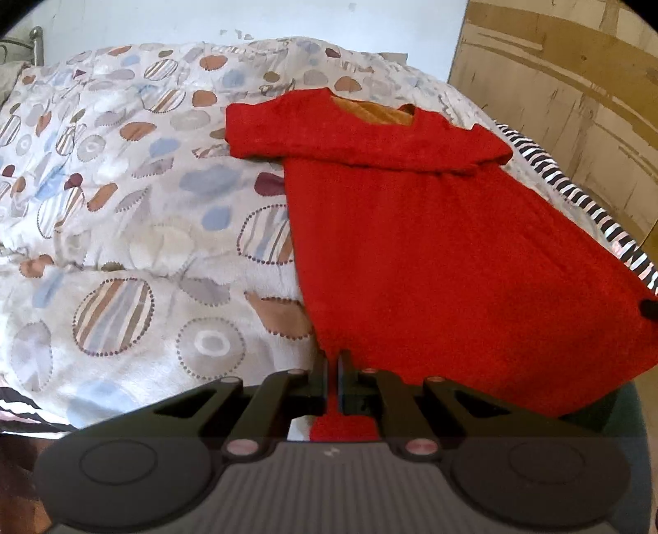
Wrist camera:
Depth of the point at (144, 95) from the viewer?
Approx. 38.5 centimetres.
Please tell me the depth of the point at (215, 219) as seen from the camera.
Approx. 27.9 centimetres.
How far does the point at (170, 138) lie from the point of view of this shot?
Approx. 36.1 centimetres.
